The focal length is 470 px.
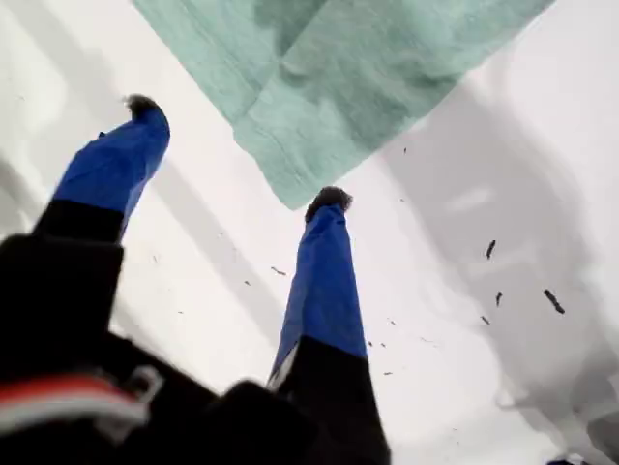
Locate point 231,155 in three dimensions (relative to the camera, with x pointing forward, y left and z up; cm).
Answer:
(28.5, 4.5, 4.6)

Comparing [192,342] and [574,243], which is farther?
[192,342]

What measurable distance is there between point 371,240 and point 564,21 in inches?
5.51

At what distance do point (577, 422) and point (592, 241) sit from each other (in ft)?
0.417

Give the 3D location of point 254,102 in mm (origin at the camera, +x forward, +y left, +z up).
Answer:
(259, 28, 71)

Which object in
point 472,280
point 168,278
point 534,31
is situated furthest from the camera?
point 168,278

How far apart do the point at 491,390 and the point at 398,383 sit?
2.36 inches

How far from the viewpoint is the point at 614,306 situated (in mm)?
235

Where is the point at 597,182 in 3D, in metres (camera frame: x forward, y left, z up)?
(0.209, -0.127, 0.022)

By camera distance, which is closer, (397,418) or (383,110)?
(383,110)

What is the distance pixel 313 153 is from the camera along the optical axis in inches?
10.26

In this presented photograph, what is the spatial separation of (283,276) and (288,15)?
0.533 ft

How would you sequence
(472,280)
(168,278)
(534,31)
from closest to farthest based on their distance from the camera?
(534,31)
(472,280)
(168,278)

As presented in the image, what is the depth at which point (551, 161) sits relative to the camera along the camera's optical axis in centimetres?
21.2

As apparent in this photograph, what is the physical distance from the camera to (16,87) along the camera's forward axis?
1.143 feet

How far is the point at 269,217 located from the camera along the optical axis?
29.8 cm

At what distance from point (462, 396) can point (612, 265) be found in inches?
5.22

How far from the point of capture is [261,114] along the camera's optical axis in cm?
26.1

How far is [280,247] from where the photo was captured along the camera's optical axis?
307 millimetres

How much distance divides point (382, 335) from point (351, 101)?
15.6 cm

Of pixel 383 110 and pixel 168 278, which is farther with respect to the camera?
pixel 168 278

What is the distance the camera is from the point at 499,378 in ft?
0.953

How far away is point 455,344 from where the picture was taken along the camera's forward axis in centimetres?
29.0
